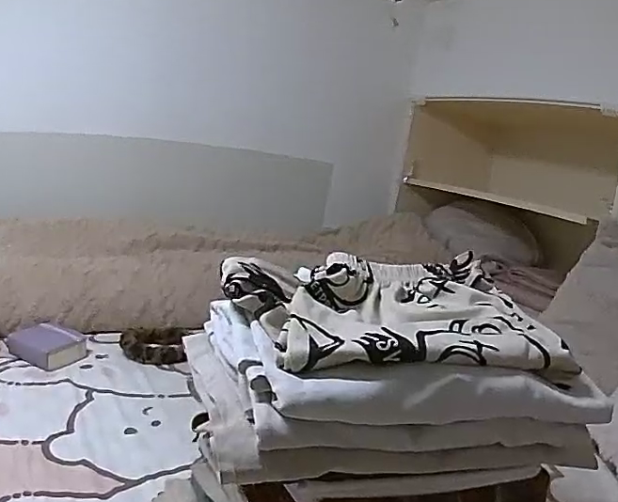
3D dist the spot at (305, 498) to the spot at (508, 90) (m): 1.32
range to the spot at (178, 4) (m): 1.43
the spot at (305, 498) observed depth (m): 0.37
